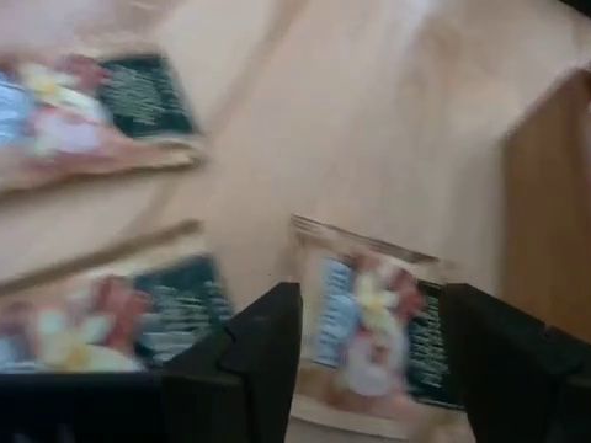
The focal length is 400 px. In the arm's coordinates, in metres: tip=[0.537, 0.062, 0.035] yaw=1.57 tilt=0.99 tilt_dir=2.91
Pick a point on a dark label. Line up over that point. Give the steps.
Dark label: at (139, 92)
Where the gripper would land: (332, 329)
Gap right in the image ≈ -0.080 m
Gap up in the image ≈ 0.076 m
Image right, in the arm's axes = (cos(yaw), sin(yaw)) = (cos(1.57), sin(1.57)) = (0.001, 1.000)
Image up, in the arm's axes = (-sin(yaw), cos(yaw)) = (-1.000, 0.001)
Move = gap right × image right + gap up × image up = -0.080 × (0.001, 1.000) + 0.076 × (-1.000, 0.001) = (-0.076, -0.080) m
Goal = tip + move = (0.537, 0.062) + (-0.076, -0.080) = (0.461, -0.018) m
Distance to move = √((-0.076)² + (-0.080)²) = 0.110 m
Already lined up (within 0.02 m)? 0.110 ≥ 0.02, so no
